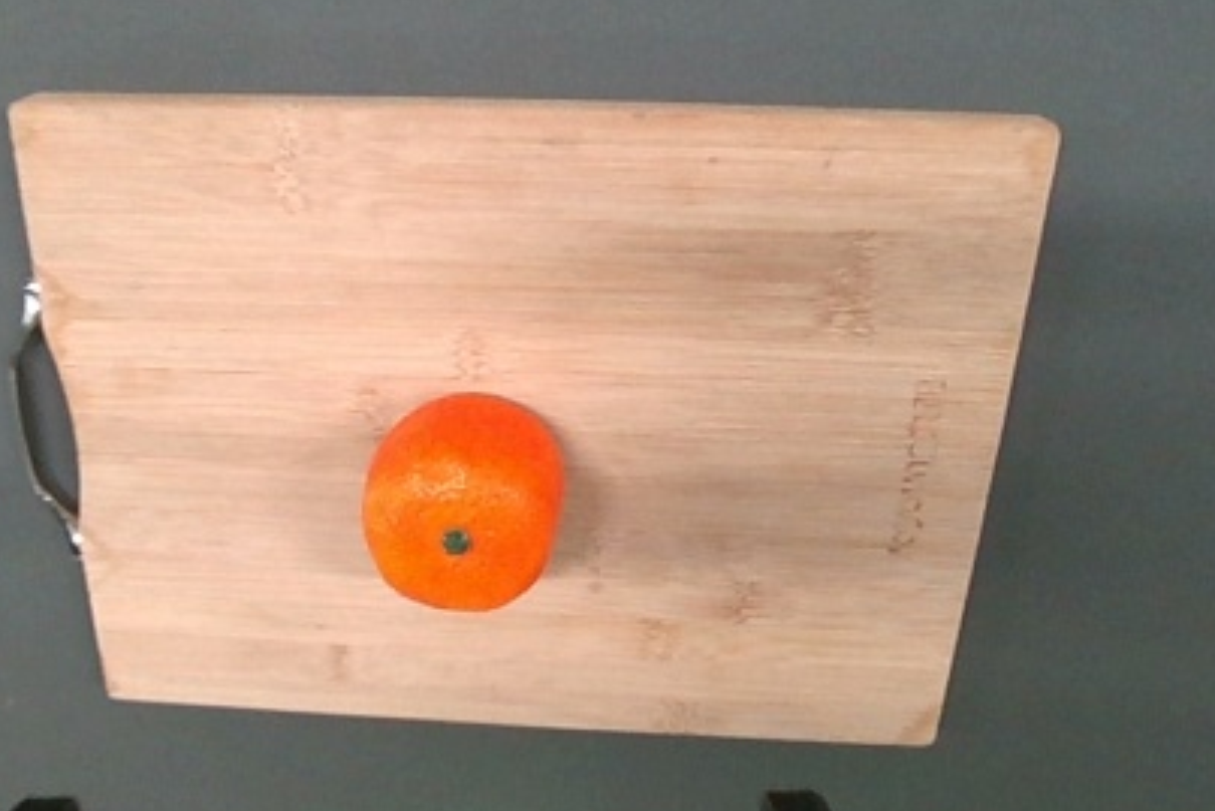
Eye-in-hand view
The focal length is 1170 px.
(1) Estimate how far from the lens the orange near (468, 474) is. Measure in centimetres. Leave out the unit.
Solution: 36.6
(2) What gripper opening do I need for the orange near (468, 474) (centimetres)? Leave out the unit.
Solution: 6.2
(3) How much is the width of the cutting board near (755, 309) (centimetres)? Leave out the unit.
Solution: 32.6
